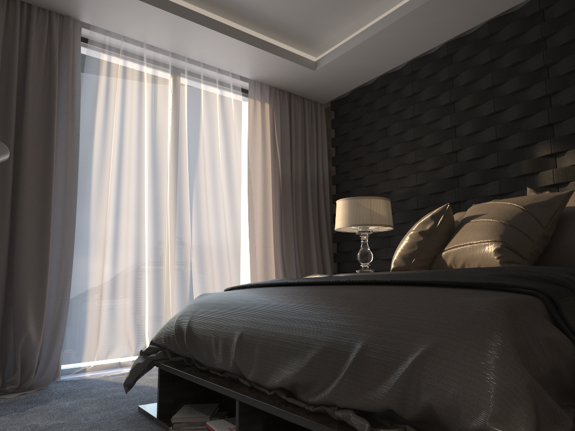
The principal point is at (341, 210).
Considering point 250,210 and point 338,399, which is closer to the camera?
point 338,399

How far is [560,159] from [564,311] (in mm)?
2277

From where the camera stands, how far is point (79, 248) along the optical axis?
3.41m

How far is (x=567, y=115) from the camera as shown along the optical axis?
3.12m

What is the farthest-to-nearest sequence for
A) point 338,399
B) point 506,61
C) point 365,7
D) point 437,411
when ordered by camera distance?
point 365,7, point 506,61, point 338,399, point 437,411

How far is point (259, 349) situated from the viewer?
1.56 m

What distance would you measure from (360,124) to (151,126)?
1930 millimetres

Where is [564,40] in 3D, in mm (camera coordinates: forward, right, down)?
(3160, 1423, -1091)

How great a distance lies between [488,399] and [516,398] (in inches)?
2.1

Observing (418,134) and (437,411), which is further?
(418,134)

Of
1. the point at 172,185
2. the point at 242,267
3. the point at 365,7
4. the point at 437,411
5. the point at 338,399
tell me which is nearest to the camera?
the point at 437,411

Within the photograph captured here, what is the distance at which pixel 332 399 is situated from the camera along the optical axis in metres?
1.22

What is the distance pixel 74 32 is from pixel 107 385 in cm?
246

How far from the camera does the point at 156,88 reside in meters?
3.93

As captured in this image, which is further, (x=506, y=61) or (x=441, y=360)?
(x=506, y=61)

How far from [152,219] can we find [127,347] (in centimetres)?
97

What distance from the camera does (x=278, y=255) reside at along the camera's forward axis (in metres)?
4.51

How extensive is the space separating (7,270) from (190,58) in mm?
2163

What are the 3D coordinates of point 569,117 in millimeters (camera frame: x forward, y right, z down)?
(3115, 1437, -587)

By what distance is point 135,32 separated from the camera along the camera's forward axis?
12.2 ft

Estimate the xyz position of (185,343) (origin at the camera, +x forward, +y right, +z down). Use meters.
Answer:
(2.05, -0.65, 0.55)

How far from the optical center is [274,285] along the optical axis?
2.23m

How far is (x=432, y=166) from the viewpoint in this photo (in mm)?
3980
